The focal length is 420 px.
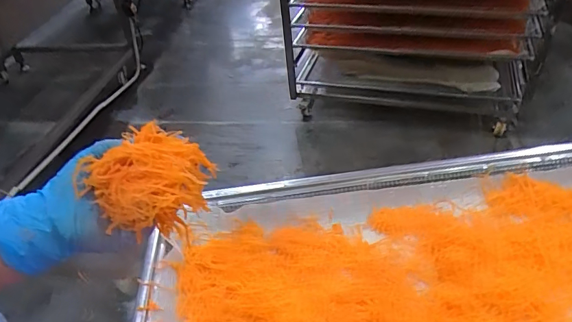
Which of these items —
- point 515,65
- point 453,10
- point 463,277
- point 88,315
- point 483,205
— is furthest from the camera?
point 515,65

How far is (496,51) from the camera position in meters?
1.895

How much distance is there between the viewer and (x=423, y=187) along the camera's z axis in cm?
64.1

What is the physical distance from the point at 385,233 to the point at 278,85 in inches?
68.91

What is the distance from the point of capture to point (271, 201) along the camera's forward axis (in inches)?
24.62

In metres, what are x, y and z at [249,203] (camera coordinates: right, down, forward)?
(-0.053, 0.063, 0.624)

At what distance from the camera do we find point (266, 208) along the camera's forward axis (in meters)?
0.627

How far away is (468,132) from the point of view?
204.6 centimetres

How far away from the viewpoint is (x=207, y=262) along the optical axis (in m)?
0.576

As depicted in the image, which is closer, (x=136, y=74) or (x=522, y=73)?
(x=522, y=73)

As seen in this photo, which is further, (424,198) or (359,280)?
(424,198)

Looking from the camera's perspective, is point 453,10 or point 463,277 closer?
point 463,277

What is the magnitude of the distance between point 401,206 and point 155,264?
36.0 cm

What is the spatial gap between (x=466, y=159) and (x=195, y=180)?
1.523 ft

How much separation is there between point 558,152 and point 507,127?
1.625 metres

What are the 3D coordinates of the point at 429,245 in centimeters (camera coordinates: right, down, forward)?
(19.8, 11.7, 58.1)

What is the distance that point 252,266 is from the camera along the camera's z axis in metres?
0.568

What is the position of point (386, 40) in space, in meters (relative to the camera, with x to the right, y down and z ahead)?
(0.414, -0.496, 1.737)

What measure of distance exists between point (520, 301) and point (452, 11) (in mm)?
1513

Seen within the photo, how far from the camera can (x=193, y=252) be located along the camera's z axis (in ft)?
1.942

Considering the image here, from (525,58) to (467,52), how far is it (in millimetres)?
320

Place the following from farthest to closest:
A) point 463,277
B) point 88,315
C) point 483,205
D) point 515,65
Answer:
1. point 515,65
2. point 88,315
3. point 483,205
4. point 463,277

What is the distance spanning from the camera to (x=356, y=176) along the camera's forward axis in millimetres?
640
